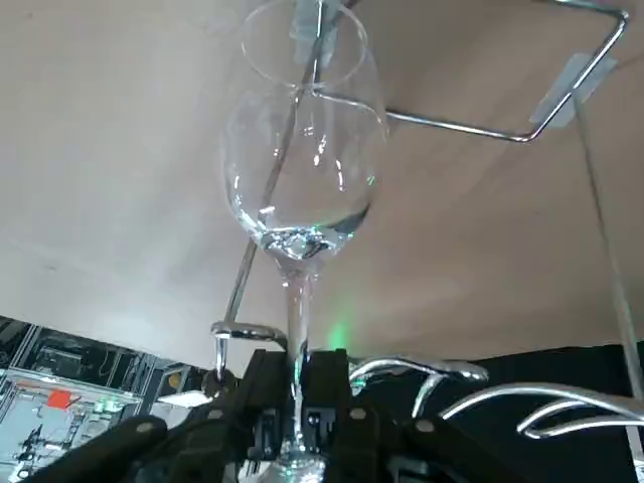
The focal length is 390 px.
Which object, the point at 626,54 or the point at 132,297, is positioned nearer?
the point at 626,54

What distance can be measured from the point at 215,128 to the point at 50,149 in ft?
0.750

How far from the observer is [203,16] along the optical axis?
0.291 m

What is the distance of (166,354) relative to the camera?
149.4 centimetres

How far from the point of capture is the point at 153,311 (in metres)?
1.005

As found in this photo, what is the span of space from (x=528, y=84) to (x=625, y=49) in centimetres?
6.0

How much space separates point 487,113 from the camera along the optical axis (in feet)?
1.072

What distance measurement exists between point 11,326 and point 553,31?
19.055ft

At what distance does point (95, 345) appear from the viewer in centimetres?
490.9

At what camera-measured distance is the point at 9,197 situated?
58.1 cm

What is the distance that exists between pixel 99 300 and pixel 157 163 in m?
0.705

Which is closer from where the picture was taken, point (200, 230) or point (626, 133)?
point (626, 133)

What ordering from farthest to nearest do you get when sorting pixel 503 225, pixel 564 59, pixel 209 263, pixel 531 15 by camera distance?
1. pixel 209 263
2. pixel 503 225
3. pixel 564 59
4. pixel 531 15

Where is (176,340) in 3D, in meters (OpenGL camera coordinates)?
(-0.481, -0.308, -1.257)

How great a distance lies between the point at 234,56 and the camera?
0.316m

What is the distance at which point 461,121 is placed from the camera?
339 millimetres

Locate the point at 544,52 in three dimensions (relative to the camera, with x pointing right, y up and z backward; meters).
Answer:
(0.157, 0.138, -0.276)

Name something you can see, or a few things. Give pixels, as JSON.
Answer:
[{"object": "clear goblet", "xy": [303, 191]}]
